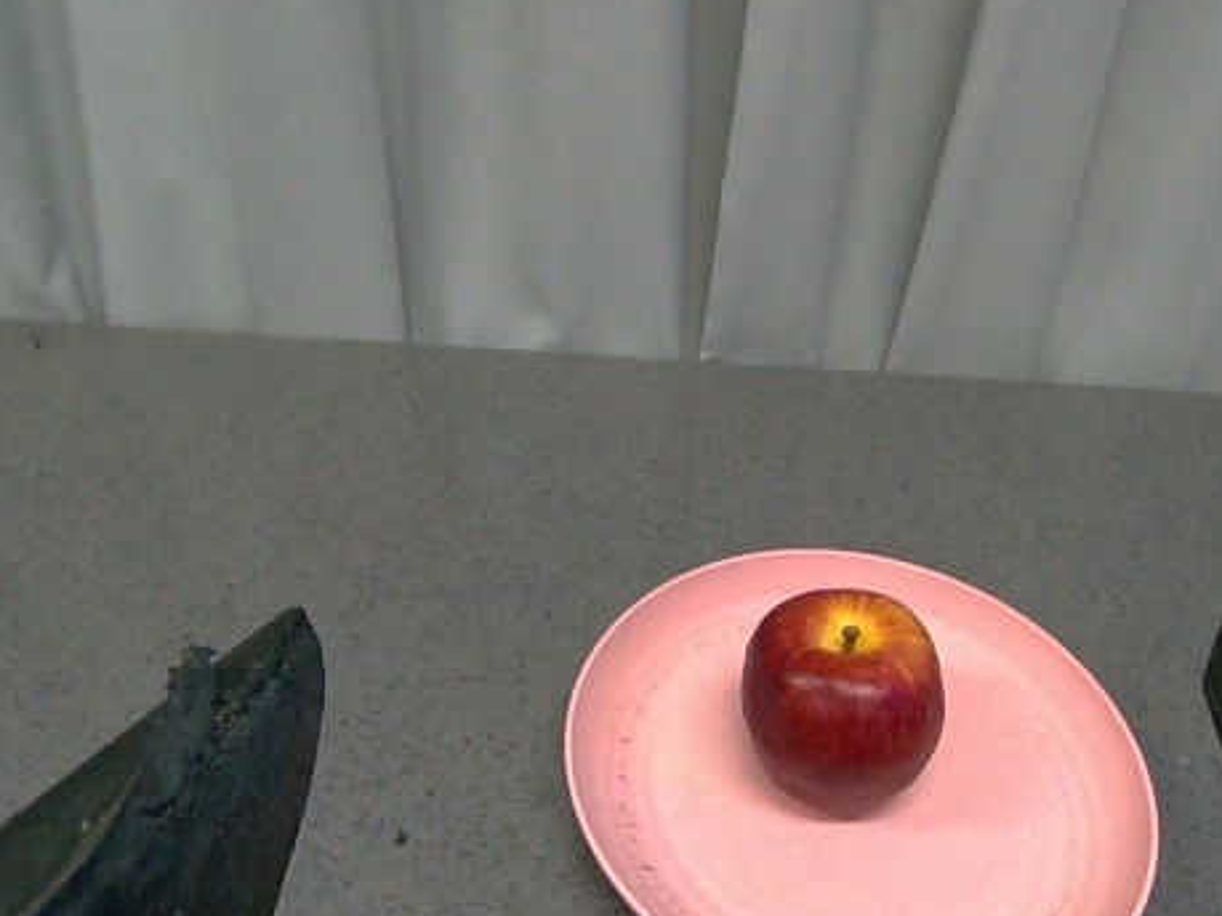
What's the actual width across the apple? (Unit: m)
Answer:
0.074
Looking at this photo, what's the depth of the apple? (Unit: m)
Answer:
0.376
